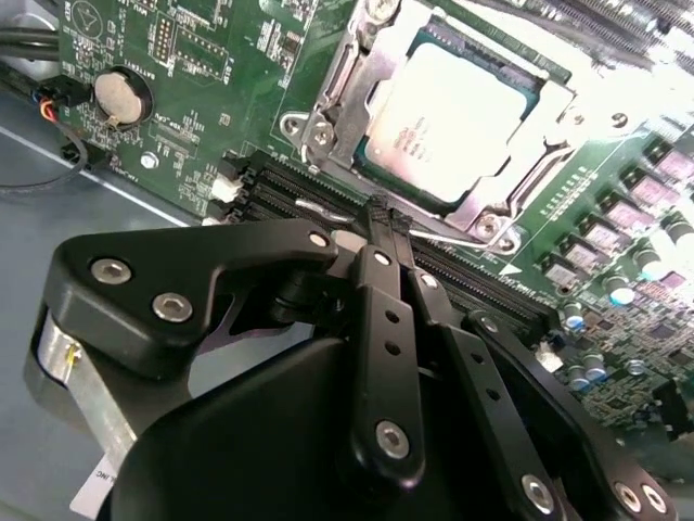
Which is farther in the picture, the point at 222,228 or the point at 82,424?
the point at 222,228

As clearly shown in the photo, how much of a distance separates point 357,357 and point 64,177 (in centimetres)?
16.0

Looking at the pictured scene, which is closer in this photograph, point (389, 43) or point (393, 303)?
point (393, 303)

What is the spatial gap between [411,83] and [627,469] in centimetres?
11.5

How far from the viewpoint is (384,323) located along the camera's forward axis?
0.088 meters

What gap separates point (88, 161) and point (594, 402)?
25.7 centimetres

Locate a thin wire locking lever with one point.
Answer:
(454, 237)

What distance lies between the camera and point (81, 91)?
17.1cm

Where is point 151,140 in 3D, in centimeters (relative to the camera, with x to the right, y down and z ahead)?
(-8.2, -5.0, 18.1)

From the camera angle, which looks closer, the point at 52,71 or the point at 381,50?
the point at 381,50

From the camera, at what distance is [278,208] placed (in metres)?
0.179

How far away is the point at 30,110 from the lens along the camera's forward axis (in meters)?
0.200

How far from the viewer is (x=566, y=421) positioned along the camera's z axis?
91mm

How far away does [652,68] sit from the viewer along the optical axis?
123mm

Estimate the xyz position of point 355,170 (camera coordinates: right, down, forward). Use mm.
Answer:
(4, -32, 160)

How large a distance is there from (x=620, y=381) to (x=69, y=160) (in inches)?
10.37

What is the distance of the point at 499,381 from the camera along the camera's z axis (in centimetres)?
8.8

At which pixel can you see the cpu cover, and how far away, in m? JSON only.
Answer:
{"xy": [339, 67], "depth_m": 0.140}

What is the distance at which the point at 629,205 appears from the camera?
141mm
